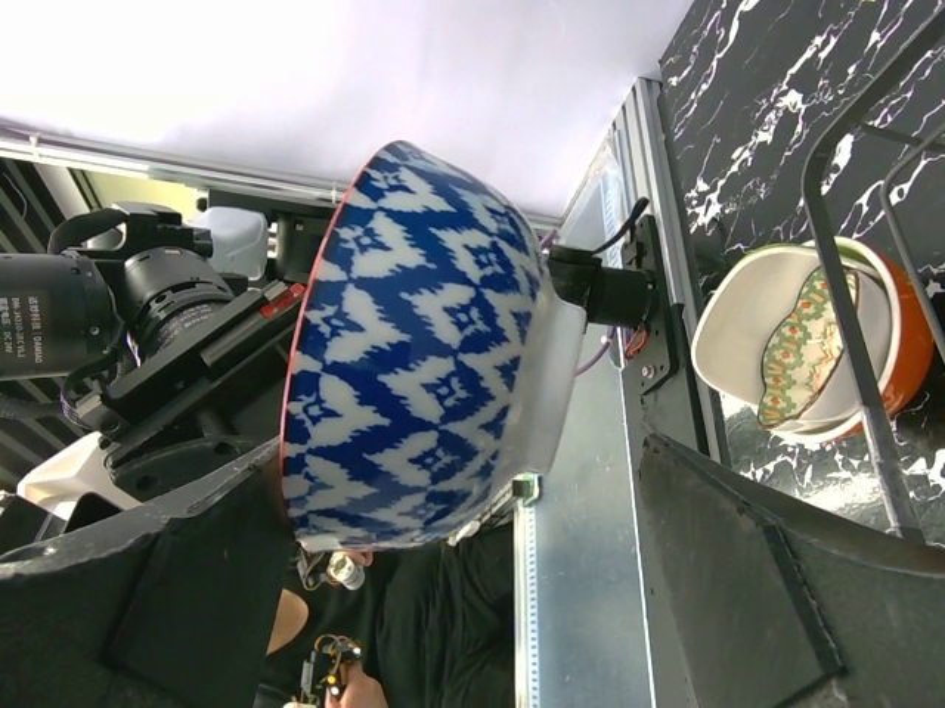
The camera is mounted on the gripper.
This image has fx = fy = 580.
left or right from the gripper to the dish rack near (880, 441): right
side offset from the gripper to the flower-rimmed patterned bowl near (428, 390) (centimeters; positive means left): 0.8
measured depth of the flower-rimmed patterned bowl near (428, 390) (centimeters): 11.9
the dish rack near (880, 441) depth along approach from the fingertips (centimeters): 3.0
